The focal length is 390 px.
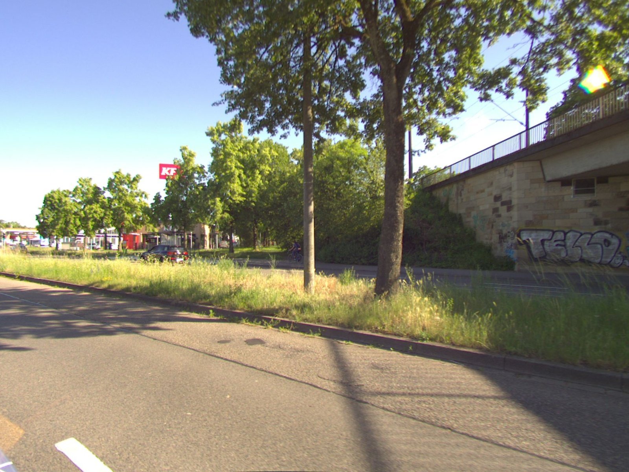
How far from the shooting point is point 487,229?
2412 cm

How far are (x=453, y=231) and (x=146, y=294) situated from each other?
21.2 m

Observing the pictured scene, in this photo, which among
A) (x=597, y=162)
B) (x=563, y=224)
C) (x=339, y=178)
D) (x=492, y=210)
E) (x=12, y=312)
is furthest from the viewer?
(x=339, y=178)

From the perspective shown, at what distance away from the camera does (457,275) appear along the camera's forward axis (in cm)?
956

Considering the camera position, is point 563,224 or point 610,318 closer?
point 610,318

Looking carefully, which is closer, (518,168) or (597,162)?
(597,162)

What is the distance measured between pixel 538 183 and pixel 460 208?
6953 mm

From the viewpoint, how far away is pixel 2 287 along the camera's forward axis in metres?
12.5

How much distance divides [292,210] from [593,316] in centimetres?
2710

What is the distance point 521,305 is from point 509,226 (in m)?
17.1

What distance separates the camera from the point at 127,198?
50.2m

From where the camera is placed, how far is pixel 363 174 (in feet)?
90.7

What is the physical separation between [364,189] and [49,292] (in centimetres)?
2161

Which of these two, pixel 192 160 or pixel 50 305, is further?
pixel 192 160

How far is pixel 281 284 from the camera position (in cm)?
1037

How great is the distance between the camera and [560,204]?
20.2 metres

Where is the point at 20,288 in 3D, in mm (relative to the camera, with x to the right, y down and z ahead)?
(-9576, 1659, 12046)

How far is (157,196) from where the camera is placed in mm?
42531

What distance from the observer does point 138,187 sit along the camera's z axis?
52650mm

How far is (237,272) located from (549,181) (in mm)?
17347

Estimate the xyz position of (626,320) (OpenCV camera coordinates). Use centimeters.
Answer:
(427, 113, 576)

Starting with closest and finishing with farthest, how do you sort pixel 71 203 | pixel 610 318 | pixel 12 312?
pixel 610 318
pixel 12 312
pixel 71 203

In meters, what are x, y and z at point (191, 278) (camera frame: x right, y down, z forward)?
(-3.63, 1.21, 11.25)
